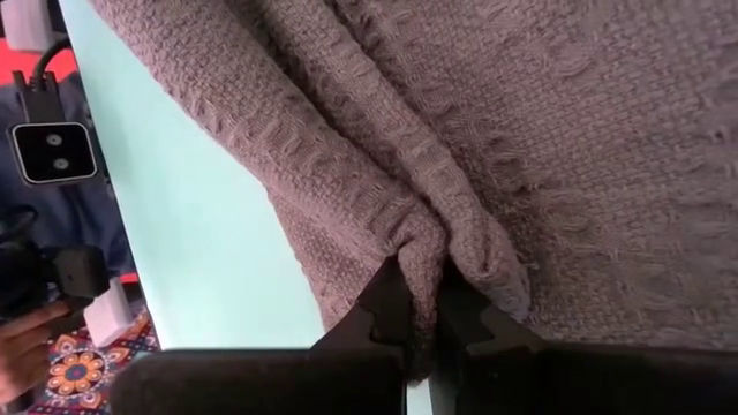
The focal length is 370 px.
Query: Depth to the point at (x=514, y=342), please.
Result: 60 mm
Query: Depth to the point at (x=435, y=266), please.
Result: 89 mm
Query: Depth to the point at (x=437, y=357), please.
Result: 77 mm
Query: Depth to the point at (x=379, y=63), please.
Result: 105 mm
Query: Depth to the point at (x=308, y=197), please.
Result: 103 mm
Query: Depth to the point at (x=217, y=47), please.
Result: 101 mm
Query: how far the point at (x=437, y=357) from the point at (x=217, y=47)
Result: 97 mm
Query: Depth to the point at (x=451, y=145), please.
Result: 100 mm
